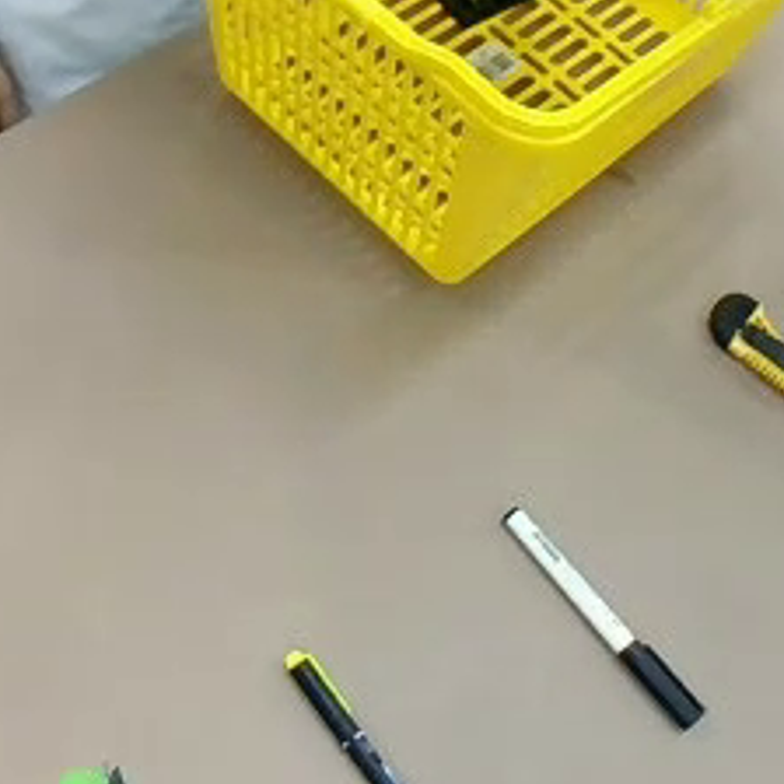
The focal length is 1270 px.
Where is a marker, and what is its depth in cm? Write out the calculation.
Location: (624, 645)
Opposite edges: (509, 512), (695, 721)
Apparent span = √((695 - 509)² + (721 - 512)²) = 280 px
Physical span ≈ 13.7 cm
Distance from the camera = focal length · physical span / apparent span = 1270 · 13.7 / 280 = 62.1 cm
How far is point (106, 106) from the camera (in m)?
0.69
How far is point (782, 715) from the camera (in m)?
0.60
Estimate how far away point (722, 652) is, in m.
0.61
